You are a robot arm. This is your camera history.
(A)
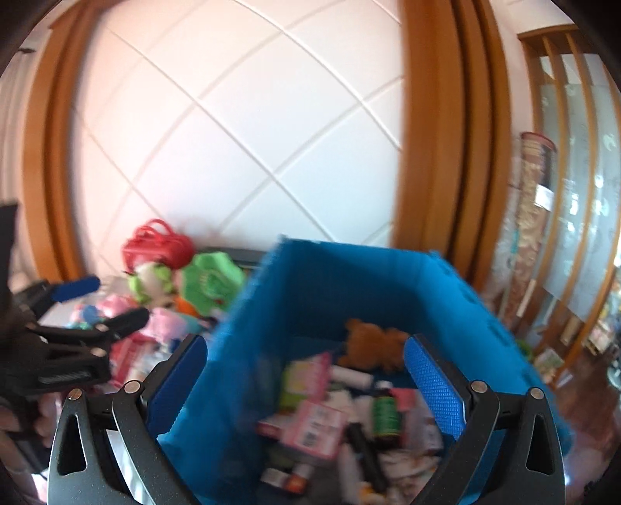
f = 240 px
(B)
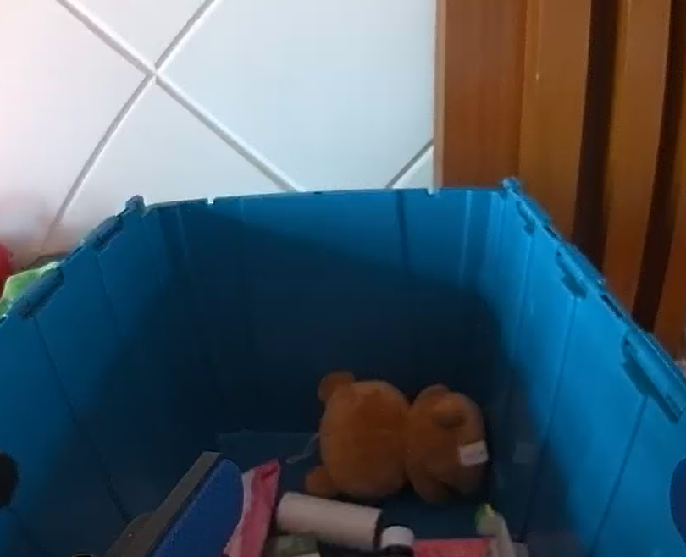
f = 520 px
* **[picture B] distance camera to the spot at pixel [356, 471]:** 19 inches
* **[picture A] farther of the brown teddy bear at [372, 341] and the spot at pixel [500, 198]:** the spot at pixel [500, 198]
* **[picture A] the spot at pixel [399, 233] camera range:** 30 inches
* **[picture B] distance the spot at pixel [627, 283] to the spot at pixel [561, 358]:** 23 inches
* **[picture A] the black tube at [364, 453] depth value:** 12 inches
